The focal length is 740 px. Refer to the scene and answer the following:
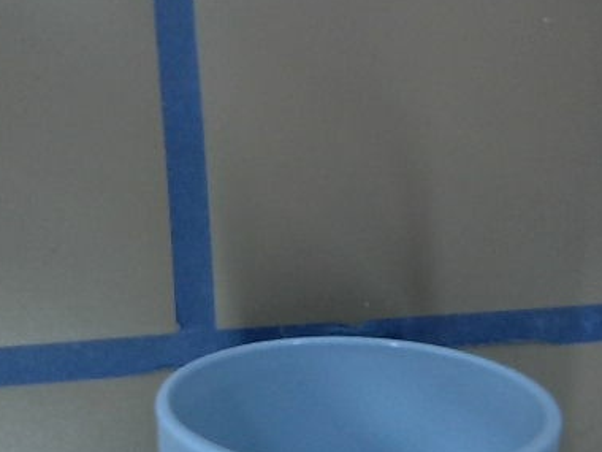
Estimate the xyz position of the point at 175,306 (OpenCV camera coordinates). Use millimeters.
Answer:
(-32, 20, 186)

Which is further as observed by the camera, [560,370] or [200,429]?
[560,370]

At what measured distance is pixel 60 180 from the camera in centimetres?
18.5

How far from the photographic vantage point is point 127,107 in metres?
0.18

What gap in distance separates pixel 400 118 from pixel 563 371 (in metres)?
0.08

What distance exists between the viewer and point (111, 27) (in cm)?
18.4

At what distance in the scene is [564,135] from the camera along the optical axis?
0.617 feet

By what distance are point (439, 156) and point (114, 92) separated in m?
0.08

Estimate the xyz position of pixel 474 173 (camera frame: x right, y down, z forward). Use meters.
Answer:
(0.044, -0.013, 0.188)

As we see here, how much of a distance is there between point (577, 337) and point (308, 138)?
0.283ft

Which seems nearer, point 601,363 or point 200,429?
point 200,429

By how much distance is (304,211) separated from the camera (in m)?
0.19

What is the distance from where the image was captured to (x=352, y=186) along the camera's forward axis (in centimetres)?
18.7

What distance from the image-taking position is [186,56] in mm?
185

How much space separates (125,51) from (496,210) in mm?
102

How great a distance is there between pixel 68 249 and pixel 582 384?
0.14 metres

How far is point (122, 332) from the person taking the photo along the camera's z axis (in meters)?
0.19

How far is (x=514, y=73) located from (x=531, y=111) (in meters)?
0.01

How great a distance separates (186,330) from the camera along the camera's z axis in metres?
0.19

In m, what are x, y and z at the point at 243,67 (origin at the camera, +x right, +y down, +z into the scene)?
(-0.014, -0.040, 0.185)
